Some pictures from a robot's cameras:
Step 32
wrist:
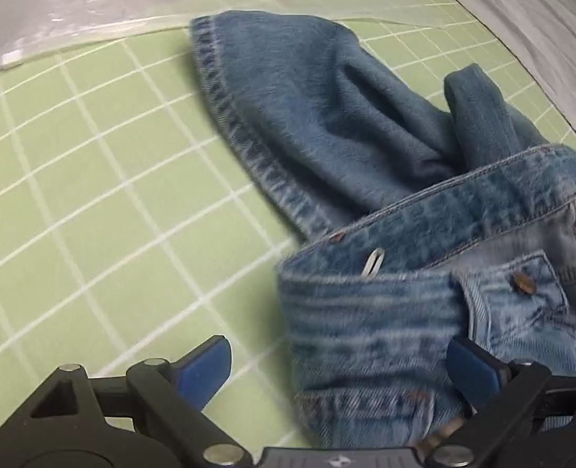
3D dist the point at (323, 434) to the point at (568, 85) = 517 mm
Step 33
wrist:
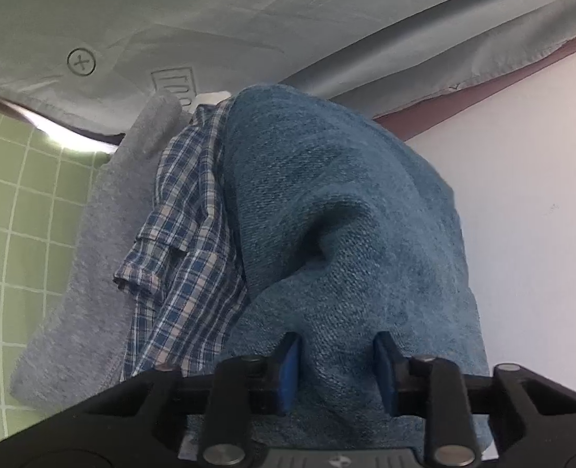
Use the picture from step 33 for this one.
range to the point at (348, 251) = 140 mm
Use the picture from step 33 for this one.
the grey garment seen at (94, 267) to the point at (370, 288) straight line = 159 mm
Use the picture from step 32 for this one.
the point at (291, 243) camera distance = 205 mm
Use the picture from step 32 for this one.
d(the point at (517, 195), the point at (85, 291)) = 217 mm
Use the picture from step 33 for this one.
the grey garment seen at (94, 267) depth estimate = 207 mm
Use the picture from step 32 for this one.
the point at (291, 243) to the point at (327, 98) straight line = 94 mm
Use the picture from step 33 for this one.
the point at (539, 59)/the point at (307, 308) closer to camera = the point at (307, 308)
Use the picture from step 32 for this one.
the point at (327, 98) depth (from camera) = 229 mm
